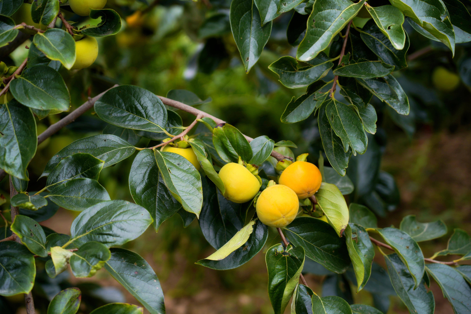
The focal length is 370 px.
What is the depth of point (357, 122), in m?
0.495
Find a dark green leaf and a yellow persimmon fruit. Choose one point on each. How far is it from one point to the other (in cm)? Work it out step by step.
Dark green leaf: at (95, 149), depth ≈ 48.7 cm
Yellow persimmon fruit: at (302, 178), depth ≈ 48.7 cm
Difference across the image ≈ 27.5 cm
Depth difference = 48.7 − 48.7 = 0.0 cm
Straight-line distance = √(difference across the image² + depth difference²) = √(27.5² + 0.0²) = 27.5 cm
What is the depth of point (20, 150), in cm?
40.2
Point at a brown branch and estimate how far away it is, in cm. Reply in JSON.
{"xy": [424, 259], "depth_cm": 59.9}
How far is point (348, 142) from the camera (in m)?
0.483
